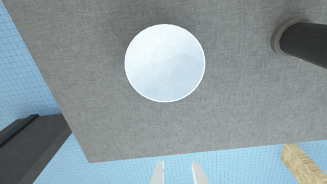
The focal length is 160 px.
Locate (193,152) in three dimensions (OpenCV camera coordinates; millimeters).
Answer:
(109, 215, 566)

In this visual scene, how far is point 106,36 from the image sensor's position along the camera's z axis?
0.39 m

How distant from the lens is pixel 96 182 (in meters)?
2.05

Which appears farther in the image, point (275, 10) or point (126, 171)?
point (126, 171)

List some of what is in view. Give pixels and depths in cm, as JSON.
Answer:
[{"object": "bowl", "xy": [164, 63], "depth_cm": 41.5}]

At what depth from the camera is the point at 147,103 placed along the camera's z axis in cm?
47.7

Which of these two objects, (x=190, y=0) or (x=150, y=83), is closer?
(x=190, y=0)

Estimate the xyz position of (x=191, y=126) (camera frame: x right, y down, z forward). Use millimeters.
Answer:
(91, 112, 514)

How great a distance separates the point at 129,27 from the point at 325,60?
0.38m

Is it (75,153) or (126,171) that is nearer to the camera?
(75,153)

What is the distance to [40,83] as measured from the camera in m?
1.42

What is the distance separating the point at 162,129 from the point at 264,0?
1.416ft

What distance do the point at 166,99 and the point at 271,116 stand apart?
0.34 metres

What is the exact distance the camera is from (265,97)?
46.2cm

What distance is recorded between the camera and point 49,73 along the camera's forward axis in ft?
1.44

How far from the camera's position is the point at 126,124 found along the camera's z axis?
514 mm

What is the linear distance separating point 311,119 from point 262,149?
4.924 feet

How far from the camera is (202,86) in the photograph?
0.45 metres
